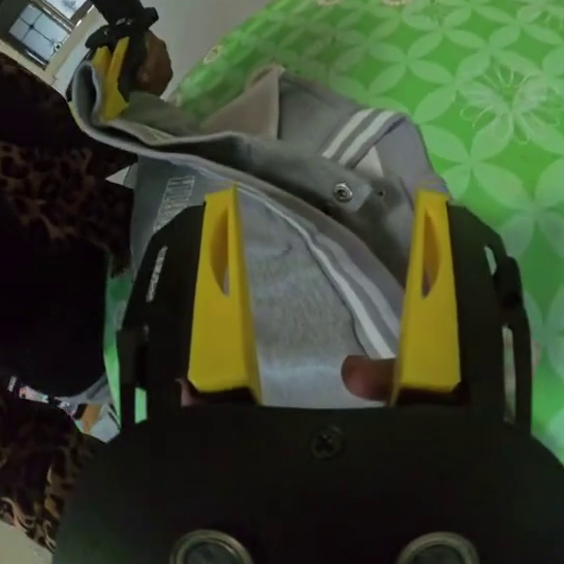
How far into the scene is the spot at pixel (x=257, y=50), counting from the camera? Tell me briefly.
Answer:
Roughly 15.0 inches from the viewpoint.
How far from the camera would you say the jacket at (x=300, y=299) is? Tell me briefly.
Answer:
About 9.4 inches.
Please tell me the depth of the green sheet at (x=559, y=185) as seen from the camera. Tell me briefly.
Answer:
6.1 inches, roughly.
